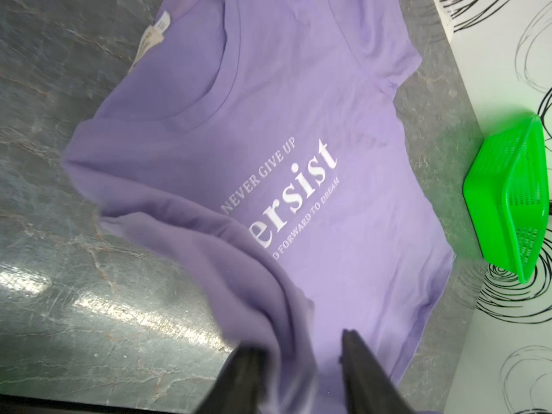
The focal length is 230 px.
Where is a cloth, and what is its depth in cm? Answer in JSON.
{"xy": [237, 158], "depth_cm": 24.3}
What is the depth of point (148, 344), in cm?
21.9
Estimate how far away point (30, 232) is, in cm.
17.0
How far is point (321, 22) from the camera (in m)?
0.285
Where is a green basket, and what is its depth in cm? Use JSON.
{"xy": [506, 184], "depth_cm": 47.0}
